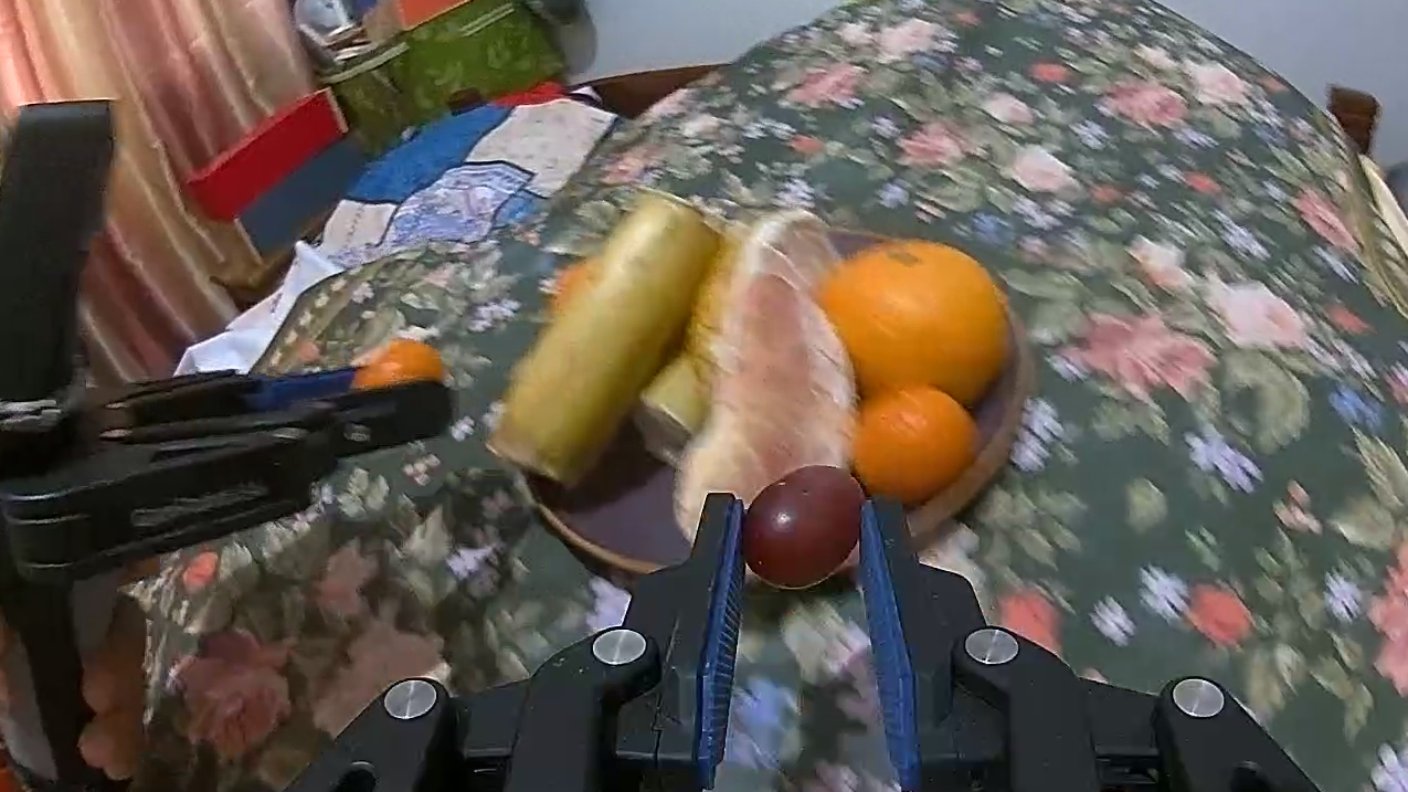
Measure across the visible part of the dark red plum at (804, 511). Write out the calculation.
Actual size ≈ 2.2 cm
Opposite edges: (794, 589), (811, 466)
Apparent size = √((811 - 794)² + (589 - 466)²) = 124 px
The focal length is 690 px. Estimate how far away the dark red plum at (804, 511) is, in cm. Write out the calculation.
Depth = focal length · actual size / apparent size = 690 · 2.2 / 124 = 12.2 cm
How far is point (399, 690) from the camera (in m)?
0.064
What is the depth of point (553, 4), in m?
1.452
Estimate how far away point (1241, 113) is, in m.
0.398
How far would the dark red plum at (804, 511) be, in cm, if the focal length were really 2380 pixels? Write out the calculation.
Depth = focal length · actual size / apparent size = 2380 · 2.2 / 124 = 42.2 cm
